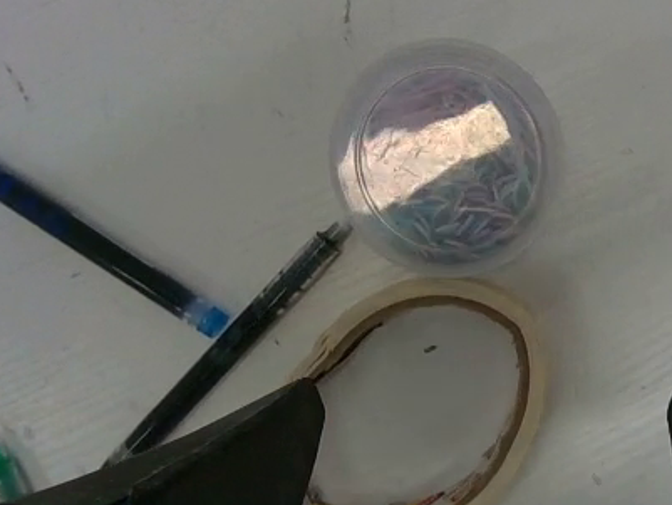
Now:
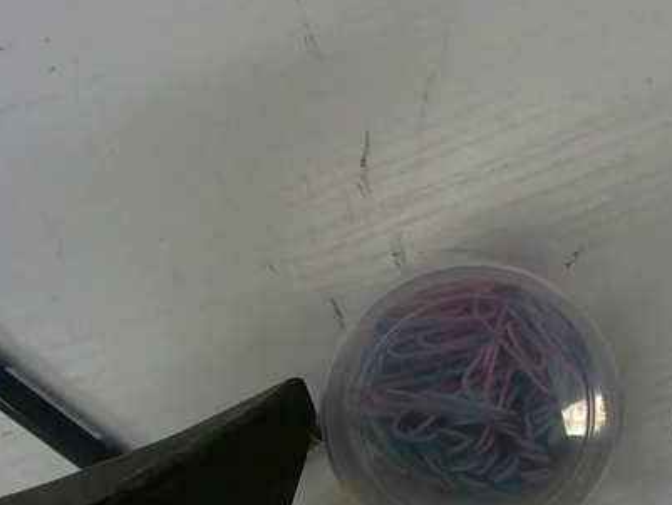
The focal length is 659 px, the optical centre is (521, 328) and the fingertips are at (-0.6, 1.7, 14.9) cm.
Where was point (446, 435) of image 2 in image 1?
[430, 200]
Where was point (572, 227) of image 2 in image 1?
[520, 55]
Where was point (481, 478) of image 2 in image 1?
[460, 238]
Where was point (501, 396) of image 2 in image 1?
[472, 170]
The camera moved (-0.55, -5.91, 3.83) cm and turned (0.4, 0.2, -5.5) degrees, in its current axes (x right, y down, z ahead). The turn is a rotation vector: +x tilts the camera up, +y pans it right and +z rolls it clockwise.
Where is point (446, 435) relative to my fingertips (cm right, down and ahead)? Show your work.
Match in image 1: (430, 200)
Lens distortion: small
With the camera's turn undone = (430, 200) rotated by (-0.4, -0.2, 5.5) degrees = (440, 196)
Shift in y = 196 - 435 = -239 px
Pixels from centre = 196 - 328 = -132 px
Depth = (focal length * move down - pixels from centre * move ahead) / shift = (659 * (-5.91) - (-132) * 3.83) / (-239) = (-3894.69 - (-505.56)) / (-239) = -3389.13 / (-239) = 14.2 cm
Right of the camera = (x - centre x) * depth / focal length = (446 - 521) * 14.2 / 659 = -1.6 cm
Down from the camera = (y - centre y) * depth / focal length = (435 - 328) * 14.2 / 659 = 2.3 cm
Offset = (right, down, depth) - fingertips = (-1.6, 2.3, 14.2) - (-0.6, 1.7, 14.9) = (-1.0, 0.6, -0.7) cm
Is that point where the fingertips would close? yes
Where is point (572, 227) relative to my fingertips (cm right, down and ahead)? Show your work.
Match in image 1: (520, 55)
Lens distortion: small
With the camera's turn undone = (520, 55) rotated by (-0.4, -0.2, 5.5) degrees = (544, 61)
Shift in y = 61 - 227 = -166 px
Pixels from centre = 61 - 328 = -267 px
Depth = (focal length * move down - pixels from centre * move ahead) / shift = (659 * (-5.91) - (-267) * 3.83) / (-166) = (-3894.69 - (-1022.61)) / (-166) = -2872.08 / (-166) = 17.3 cm
Right of the camera = (x - centre x) * depth / focal length = (572 - 521) * 17.3 / 659 = 1.3 cm
Down from the camera = (y - centre y) * depth / focal length = (227 - 328) * 17.3 / 659 = -2.7 cm
Offset = (right, down, depth) - fingertips = (1.3, -2.7, 17.3) - (-0.6, 1.7, 14.9) = (1.9, -4.4, 2.4) cm
Is that point where the fingertips would close? no
